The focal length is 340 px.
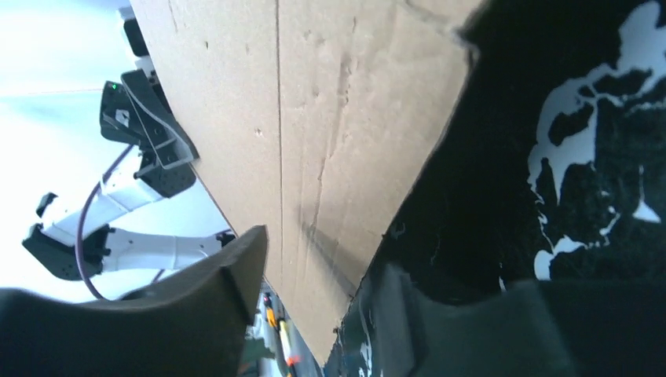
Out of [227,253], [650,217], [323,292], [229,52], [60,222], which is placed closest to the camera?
[650,217]

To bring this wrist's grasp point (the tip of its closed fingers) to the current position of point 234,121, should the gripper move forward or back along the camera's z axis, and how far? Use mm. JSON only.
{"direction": "forward", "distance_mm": 27}

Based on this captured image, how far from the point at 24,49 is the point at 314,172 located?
0.964 metres

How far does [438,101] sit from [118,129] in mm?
457

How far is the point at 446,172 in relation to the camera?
0.405 ft

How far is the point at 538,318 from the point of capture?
0.033 metres

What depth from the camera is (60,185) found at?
0.835 m

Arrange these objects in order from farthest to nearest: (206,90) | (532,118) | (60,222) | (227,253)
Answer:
(60,222) → (206,90) → (227,253) → (532,118)

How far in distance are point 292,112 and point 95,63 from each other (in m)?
0.897

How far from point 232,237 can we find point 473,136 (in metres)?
0.655

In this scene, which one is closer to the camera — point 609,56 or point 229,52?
point 609,56

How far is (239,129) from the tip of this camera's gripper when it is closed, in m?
0.067

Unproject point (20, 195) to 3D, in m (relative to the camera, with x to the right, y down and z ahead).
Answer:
(-0.743, 0.009, 0.800)

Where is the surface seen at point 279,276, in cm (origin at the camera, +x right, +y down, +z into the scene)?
(-3.8, 6.0, 24.1)

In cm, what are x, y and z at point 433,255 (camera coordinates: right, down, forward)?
(4.1, 2.6, 14.0)

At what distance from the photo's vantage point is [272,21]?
0.099m

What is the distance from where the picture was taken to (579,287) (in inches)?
1.34

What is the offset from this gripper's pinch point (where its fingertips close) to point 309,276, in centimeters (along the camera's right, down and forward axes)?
(-0.5, 2.8, 3.2)

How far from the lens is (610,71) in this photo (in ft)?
0.213

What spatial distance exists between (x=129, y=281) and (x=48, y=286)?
0.629 feet

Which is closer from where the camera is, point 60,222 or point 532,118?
point 532,118

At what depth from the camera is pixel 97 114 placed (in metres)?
0.809

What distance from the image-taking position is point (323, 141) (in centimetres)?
10.2

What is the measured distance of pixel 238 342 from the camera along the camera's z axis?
0.319 feet

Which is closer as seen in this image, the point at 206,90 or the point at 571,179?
the point at 571,179

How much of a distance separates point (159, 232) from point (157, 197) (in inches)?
19.72

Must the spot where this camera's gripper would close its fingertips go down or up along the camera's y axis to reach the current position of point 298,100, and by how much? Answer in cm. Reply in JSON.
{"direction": "up", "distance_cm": 4.6}
